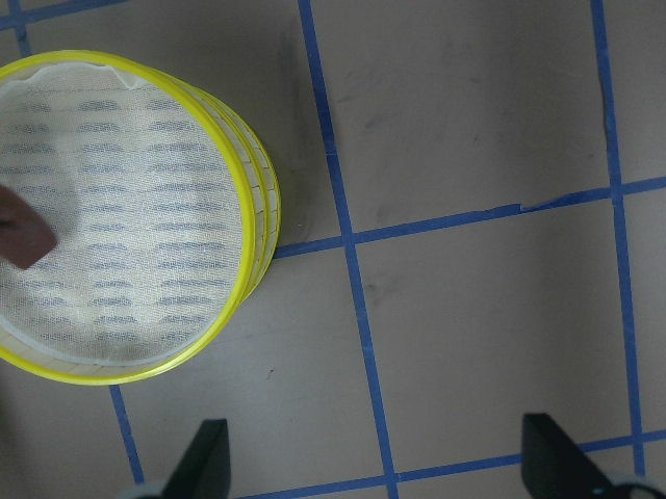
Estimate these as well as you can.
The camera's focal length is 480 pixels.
measured depth of the spot at column 451, row 458:
0.463 m
camera-to-spot at column 505, row 270 distance:
0.431 m
depth of the spot at column 37, row 215:
0.339 m
the spot at column 523, row 191 depth from viewpoint:
0.419 m
3D dist the spot at column 451, row 458 to the spot at column 523, row 191:
0.262 m
